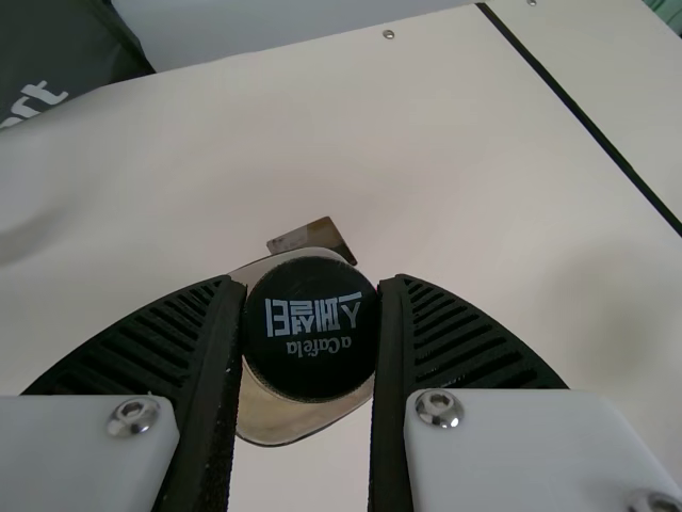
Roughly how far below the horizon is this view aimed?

Approx. 63°.

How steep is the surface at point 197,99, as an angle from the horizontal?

Approx. 0°.

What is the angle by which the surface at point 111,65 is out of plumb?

Approx. 12°.

